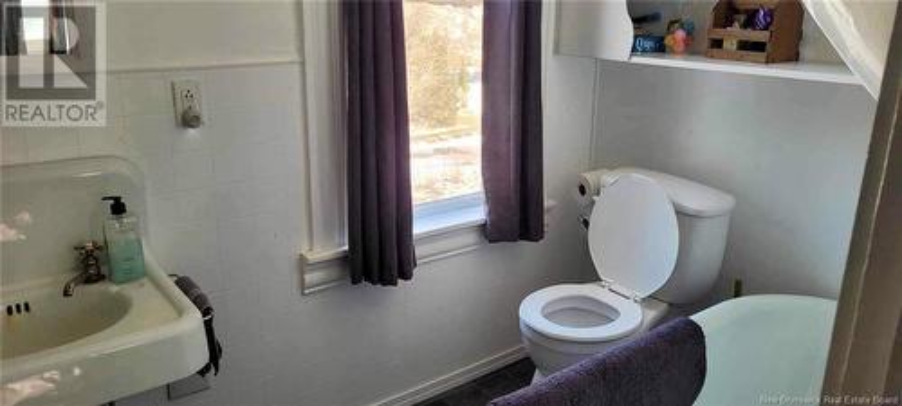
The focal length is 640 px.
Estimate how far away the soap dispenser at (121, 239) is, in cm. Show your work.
Opposite edges: (118, 195), (128, 282)
True span ≈ 19.6 cm
Apparent span = √((128 - 118)² + (282 - 195)²) = 88 px
Depth = focal length × true span / apparent span = 640 × 19.6 / 88 = 142.5 cm
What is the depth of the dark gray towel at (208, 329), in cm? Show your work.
Opposite edges: (187, 276), (214, 375)
True span ≈ 23.8 cm
Apparent span = √((214 - 187)² + (375 - 276)²) = 103 px
Depth = focal length × true span / apparent span = 640 × 23.8 / 103 = 147.9 cm
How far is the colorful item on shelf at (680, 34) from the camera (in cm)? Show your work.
Opposite edges: (678, 18), (678, 54)
True span ≈ 12.2 cm
Apparent span = 54 - 18 = 36 px
Depth = focal length × true span / apparent span = 640 × 12.2 / 36 = 216.9 cm
